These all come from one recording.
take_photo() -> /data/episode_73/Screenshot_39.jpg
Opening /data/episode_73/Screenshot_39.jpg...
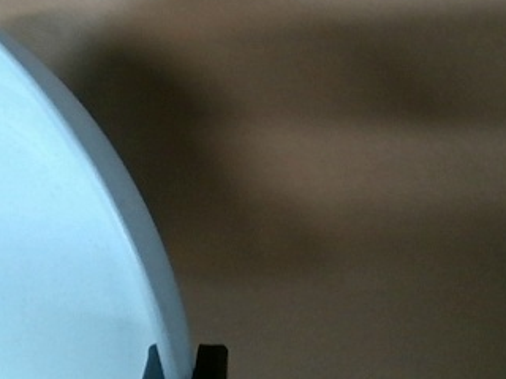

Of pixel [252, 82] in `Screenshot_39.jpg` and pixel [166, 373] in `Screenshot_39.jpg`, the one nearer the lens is pixel [166, 373] in `Screenshot_39.jpg`.
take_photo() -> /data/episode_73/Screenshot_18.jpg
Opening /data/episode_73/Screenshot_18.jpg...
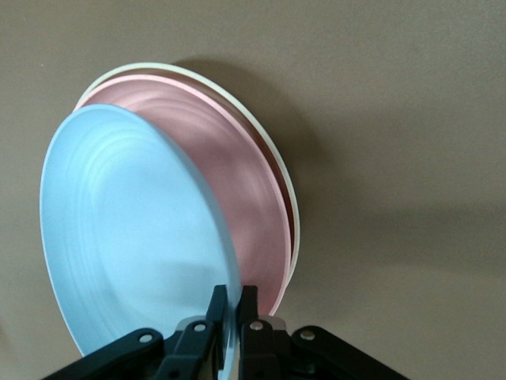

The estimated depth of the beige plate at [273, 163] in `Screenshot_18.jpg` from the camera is 176mm.
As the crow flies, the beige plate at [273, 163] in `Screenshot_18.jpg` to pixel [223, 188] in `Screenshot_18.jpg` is 35mm.
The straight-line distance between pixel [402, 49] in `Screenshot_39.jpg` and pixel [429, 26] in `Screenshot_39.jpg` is 9mm.
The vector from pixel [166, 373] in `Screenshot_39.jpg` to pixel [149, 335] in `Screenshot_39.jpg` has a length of 57mm.
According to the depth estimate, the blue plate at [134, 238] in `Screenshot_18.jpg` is 213mm from the camera.
